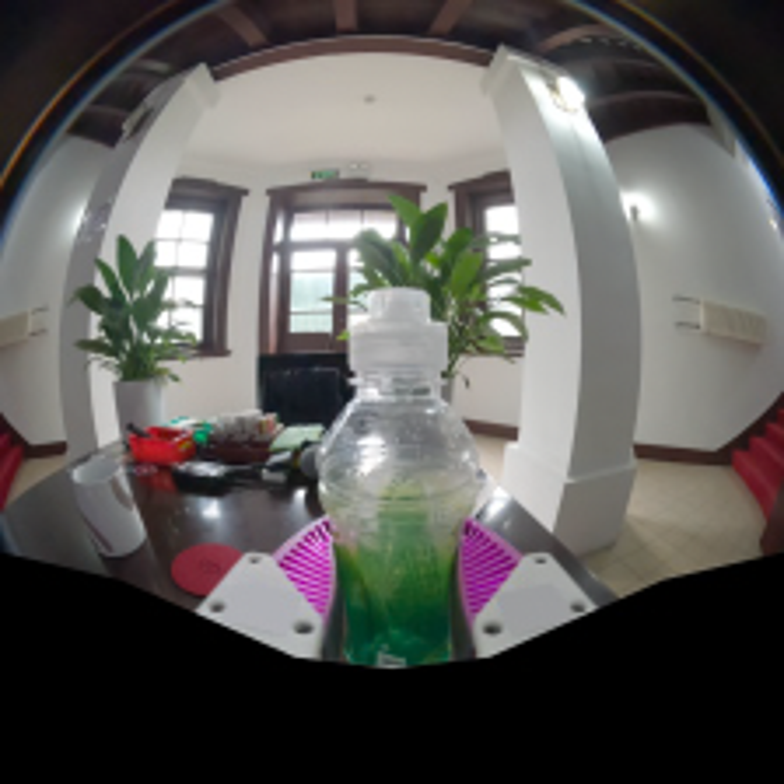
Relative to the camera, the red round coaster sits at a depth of 0.217 m.
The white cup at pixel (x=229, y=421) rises 0.076 m from the tabletop.
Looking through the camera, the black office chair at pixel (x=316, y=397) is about 1.012 m away.
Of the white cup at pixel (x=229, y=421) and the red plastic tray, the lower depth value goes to the red plastic tray.
